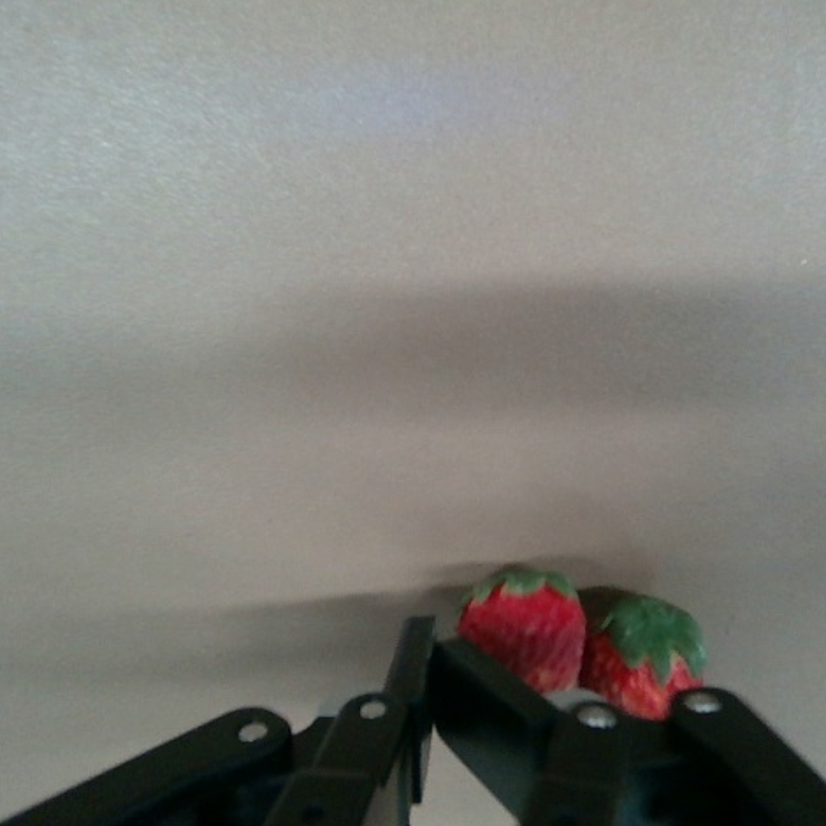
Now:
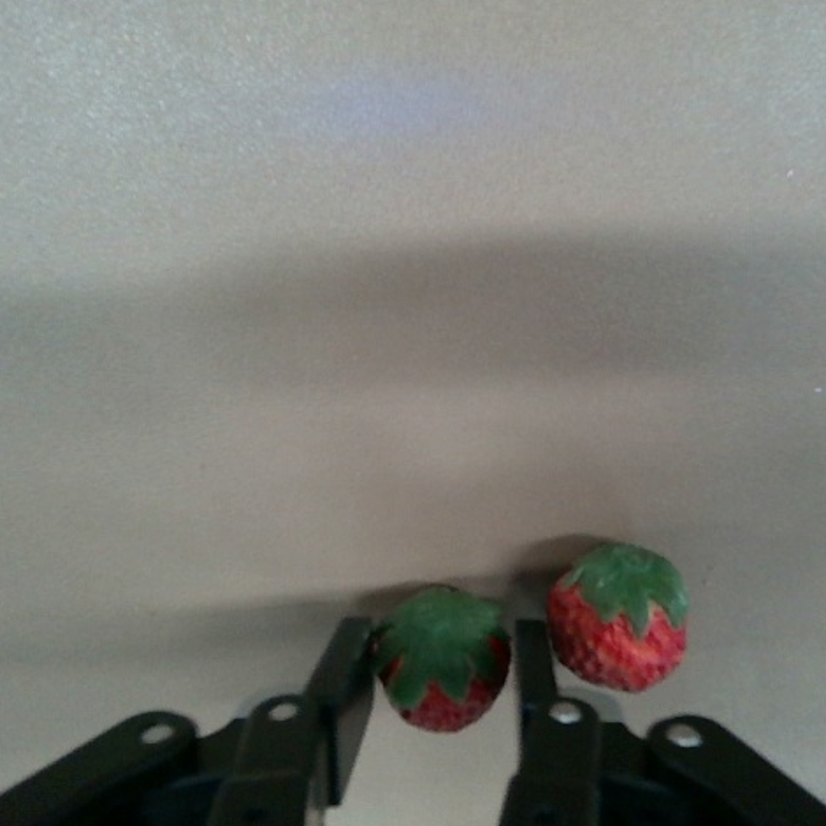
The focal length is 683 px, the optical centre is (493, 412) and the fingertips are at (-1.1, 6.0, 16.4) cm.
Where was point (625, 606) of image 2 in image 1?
[650, 654]
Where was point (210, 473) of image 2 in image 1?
[257, 494]
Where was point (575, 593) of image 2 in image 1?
[603, 638]
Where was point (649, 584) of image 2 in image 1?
[672, 635]
